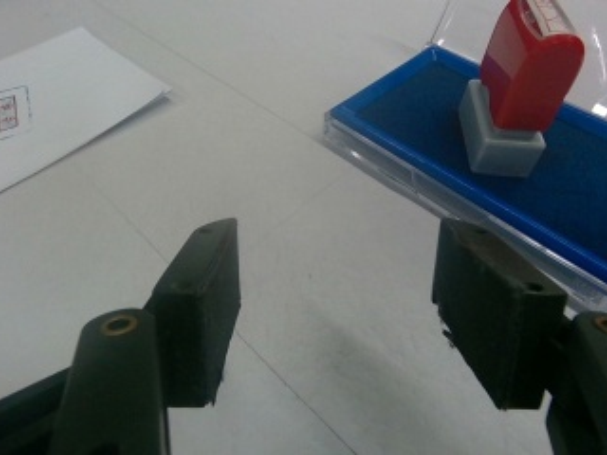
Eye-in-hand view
- How far is the white sheet at (x=2, y=133) from where the picture was taken? Round it.
- 20 centimeters, roughly.
- Distance of pixel (x=516, y=46) from camera < 8 centimeters?
- No.
- Let me know the depth of pixel (x=473, y=416). Round it.
- Roughly 13 centimeters.
- How far away does pixel (x=560, y=232) sit from the point where this was shot? Round it.
- Looks like 15 centimeters.
- How far away does pixel (x=583, y=71) sit from the point where this was shot? Round it.
- Depth: 24 centimeters.
- At what distance from the camera does pixel (x=549, y=309) appear? Round it.
- The camera is 7 centimeters from pixel (x=549, y=309).
- is the camera less than 9.4 centimeters away from pixel (x=38, y=91)
- No.
